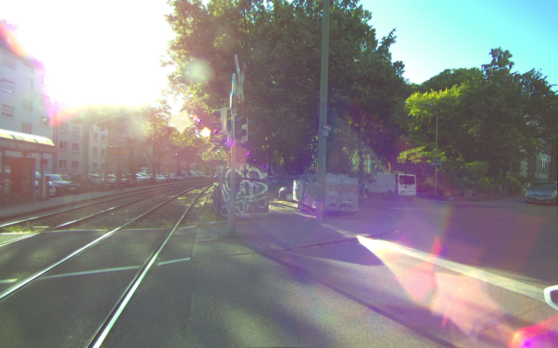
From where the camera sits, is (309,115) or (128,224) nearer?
(128,224)

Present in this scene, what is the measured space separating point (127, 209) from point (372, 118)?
50.1ft

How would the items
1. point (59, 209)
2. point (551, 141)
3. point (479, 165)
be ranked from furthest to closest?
1. point (551, 141)
2. point (479, 165)
3. point (59, 209)

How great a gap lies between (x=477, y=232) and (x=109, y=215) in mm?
11652

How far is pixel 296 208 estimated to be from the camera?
484 inches

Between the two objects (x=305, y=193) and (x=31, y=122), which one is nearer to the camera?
(x=305, y=193)

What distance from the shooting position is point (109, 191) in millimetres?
17908

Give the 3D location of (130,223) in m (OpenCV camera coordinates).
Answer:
(-4.34, 1.32, 8.26)

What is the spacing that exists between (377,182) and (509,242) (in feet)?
52.9

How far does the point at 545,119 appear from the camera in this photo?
27.1 meters

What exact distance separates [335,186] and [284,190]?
6487mm

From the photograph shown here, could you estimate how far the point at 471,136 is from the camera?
88.2ft

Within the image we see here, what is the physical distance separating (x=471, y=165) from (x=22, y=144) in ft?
103

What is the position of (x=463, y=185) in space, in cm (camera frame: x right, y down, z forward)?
(1403, 67, 2198)

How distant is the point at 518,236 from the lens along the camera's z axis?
7.30 metres

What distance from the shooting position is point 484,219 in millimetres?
10440

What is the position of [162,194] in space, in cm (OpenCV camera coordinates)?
(-823, 121, 1975)

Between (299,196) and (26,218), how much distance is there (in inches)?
394

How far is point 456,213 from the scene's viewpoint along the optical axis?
12070mm

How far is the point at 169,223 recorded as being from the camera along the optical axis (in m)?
8.63

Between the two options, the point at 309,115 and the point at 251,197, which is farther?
the point at 309,115

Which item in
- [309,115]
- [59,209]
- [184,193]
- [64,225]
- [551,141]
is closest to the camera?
[64,225]

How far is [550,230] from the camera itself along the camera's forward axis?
325 inches
